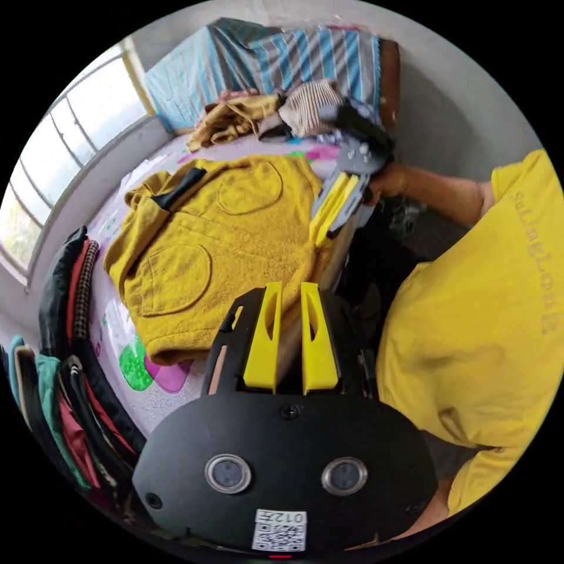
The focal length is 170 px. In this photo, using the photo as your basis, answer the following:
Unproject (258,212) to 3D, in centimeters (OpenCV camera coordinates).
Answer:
(-6.3, -17.2, 36.4)

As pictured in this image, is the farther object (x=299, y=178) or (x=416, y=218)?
(x=416, y=218)

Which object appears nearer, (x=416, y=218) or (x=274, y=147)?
(x=274, y=147)

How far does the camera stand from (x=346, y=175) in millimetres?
207

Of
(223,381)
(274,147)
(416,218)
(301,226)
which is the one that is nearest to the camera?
(223,381)

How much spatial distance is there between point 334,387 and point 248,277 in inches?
10.29

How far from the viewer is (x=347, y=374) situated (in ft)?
0.209

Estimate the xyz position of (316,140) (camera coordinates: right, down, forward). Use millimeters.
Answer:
(134, -619, 535)

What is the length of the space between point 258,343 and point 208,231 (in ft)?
1.225

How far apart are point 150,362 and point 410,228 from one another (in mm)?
1840

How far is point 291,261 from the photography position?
304 millimetres

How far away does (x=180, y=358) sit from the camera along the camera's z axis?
0.816ft

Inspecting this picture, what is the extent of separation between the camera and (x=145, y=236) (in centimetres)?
38.2

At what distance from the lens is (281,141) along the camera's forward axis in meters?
0.572

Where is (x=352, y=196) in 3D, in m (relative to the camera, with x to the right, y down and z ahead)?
(0.093, -0.124, 0.198)

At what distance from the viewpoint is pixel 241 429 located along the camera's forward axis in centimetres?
4.1

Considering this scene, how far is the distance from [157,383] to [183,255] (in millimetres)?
297

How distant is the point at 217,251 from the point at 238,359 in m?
0.311

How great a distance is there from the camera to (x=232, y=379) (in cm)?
6.1

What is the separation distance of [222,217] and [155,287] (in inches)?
9.45

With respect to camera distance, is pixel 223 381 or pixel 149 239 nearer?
pixel 223 381

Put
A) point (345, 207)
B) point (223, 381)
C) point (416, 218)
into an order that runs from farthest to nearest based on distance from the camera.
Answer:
point (416, 218) > point (345, 207) > point (223, 381)

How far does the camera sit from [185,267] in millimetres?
338
